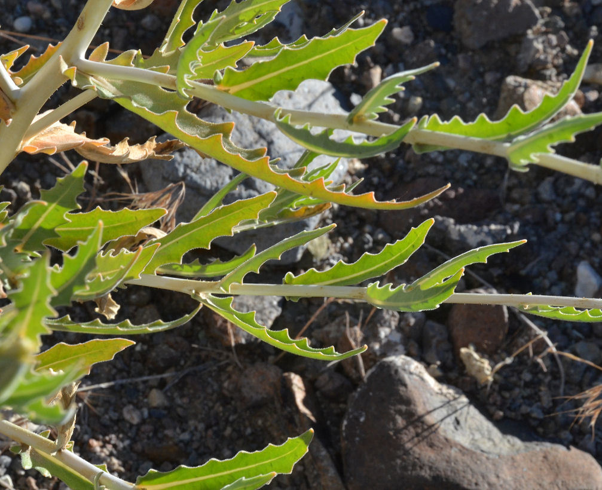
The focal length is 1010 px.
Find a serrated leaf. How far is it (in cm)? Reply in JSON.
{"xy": [218, 140], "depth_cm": 28.8}
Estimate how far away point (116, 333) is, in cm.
33.1
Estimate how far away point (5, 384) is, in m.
0.231
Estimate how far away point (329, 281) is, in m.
0.343
